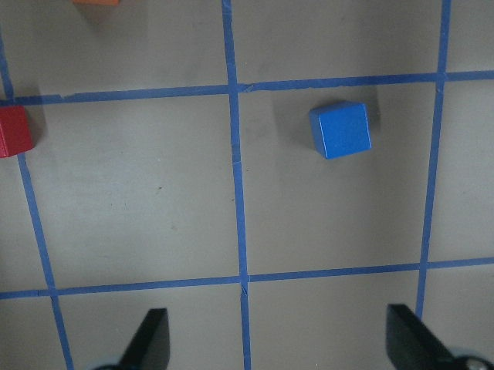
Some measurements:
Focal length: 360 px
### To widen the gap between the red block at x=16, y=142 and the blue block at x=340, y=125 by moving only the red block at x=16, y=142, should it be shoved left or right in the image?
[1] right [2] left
2

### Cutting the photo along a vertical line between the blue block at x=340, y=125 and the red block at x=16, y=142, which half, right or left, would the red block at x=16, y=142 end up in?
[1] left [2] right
1

